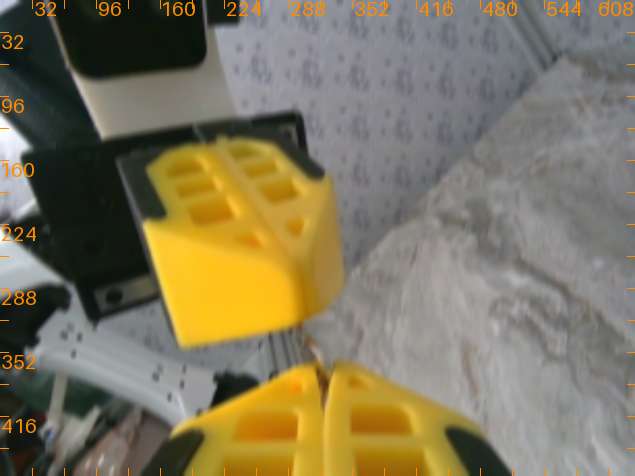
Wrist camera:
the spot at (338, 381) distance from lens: 8.1 centimetres
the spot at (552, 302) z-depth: 38.4 centimetres
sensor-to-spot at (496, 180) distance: 58.2 centimetres
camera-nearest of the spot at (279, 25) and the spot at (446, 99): The spot at (279, 25)
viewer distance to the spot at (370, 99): 69.9 centimetres
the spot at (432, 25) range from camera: 68.6 centimetres
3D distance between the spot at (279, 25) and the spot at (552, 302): 56.1 centimetres
